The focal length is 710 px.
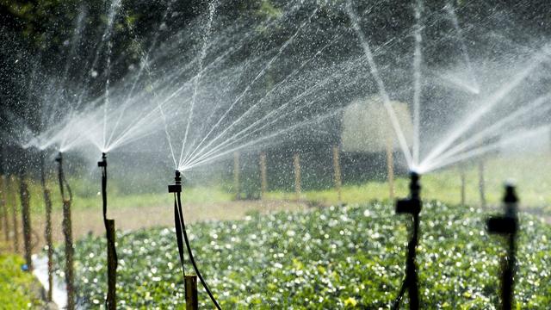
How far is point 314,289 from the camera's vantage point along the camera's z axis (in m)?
5.82

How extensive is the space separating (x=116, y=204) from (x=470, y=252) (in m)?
10.7

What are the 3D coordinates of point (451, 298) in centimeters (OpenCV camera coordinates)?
(134, 109, 539)

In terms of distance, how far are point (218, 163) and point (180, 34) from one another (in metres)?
5.14

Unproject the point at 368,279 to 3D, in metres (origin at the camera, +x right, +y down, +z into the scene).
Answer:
(0.79, 1.05, 5.98)

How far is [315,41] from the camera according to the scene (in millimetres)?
12109

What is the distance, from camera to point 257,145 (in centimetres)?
1546

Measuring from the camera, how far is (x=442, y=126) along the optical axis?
14.2 metres

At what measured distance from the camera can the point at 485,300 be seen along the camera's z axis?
5277 millimetres

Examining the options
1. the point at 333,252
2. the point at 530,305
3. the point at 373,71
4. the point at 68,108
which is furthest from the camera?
the point at 373,71

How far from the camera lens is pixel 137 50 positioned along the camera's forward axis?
1284cm

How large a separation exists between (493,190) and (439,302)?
820 cm

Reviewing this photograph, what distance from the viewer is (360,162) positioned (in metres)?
15.3

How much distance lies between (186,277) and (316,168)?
39.4 feet

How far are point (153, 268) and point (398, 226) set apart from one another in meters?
2.86

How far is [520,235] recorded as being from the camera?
779cm

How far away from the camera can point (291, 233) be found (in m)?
8.66

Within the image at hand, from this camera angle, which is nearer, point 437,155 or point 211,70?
point 211,70

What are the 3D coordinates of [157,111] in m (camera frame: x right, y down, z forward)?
(-2.02, -0.75, 12.19)

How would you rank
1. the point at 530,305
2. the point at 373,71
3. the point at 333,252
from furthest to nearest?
1. the point at 373,71
2. the point at 333,252
3. the point at 530,305

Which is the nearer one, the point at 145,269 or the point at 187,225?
the point at 145,269

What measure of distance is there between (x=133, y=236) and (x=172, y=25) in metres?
3.96
